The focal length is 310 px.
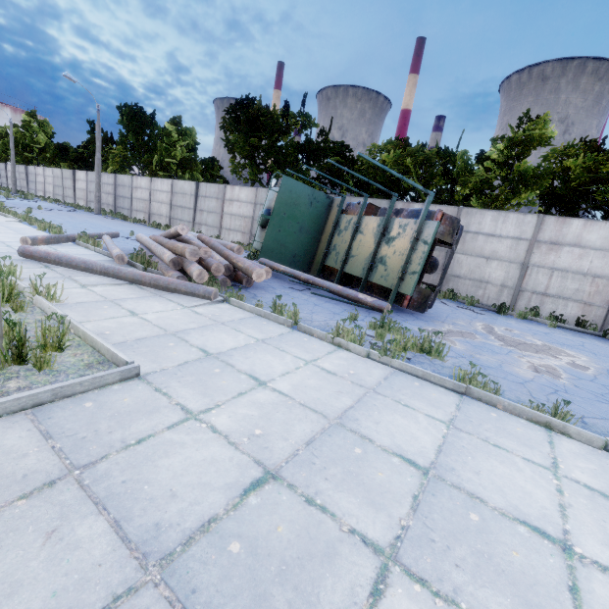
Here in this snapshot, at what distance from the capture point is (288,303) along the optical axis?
7.97 metres

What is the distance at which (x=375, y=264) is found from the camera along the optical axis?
380 inches

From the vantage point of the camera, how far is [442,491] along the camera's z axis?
2.63 meters

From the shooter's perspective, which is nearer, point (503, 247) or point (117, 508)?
point (117, 508)

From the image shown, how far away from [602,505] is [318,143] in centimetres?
2242

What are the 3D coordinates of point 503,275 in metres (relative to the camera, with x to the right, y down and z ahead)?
(7.83, -1.17, 12.30)

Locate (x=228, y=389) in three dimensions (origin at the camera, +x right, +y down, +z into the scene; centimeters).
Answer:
(-87, 98, 362)

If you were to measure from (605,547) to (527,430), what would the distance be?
1.57 metres

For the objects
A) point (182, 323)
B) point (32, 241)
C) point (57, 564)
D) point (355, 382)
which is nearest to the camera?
point (57, 564)

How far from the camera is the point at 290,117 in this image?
23083 millimetres

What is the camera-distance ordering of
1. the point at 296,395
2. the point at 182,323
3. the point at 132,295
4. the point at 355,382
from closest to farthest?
the point at 296,395 → the point at 355,382 → the point at 182,323 → the point at 132,295

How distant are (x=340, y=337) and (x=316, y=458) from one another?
2.97 metres

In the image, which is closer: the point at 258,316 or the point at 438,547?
the point at 438,547

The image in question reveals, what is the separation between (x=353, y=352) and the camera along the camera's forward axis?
5.35 meters

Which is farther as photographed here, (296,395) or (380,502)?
(296,395)

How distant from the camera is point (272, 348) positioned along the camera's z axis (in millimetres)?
4984

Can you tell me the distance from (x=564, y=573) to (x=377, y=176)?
57.7 feet

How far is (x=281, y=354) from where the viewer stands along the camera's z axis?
482 cm

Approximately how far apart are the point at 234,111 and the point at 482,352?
21.2m

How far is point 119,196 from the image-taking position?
28249 millimetres

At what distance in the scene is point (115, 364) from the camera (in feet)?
12.3

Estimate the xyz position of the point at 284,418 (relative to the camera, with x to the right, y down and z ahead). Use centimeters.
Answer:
(-20, 118, 327)

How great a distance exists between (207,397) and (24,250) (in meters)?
7.84
